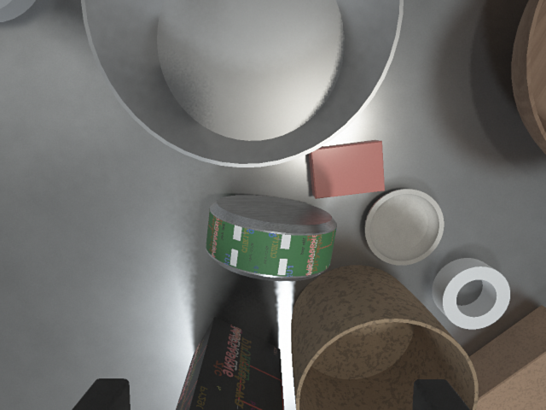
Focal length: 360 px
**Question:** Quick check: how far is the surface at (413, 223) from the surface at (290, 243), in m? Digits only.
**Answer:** 0.131

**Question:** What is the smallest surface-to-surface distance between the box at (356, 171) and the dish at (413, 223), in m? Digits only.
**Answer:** 0.005

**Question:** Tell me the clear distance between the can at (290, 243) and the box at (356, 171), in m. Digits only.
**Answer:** 0.005

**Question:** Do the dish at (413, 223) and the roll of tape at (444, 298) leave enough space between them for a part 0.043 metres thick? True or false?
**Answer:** False.

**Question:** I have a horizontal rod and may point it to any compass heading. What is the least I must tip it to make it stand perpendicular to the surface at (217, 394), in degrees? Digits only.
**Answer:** 0

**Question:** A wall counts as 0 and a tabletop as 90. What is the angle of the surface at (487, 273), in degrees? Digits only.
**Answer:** 90

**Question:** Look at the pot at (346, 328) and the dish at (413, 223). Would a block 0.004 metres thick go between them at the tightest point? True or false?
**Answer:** True.

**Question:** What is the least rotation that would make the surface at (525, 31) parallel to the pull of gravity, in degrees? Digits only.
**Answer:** 12

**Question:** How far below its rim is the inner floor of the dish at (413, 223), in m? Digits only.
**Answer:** 0.009

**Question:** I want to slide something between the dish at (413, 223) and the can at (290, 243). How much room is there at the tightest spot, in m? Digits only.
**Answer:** 0.036

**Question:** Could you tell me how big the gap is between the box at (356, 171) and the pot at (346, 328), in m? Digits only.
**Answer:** 0.061

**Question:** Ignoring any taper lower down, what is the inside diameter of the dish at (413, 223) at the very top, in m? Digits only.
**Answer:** 0.054

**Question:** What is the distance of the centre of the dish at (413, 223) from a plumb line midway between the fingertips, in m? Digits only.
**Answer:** 0.105

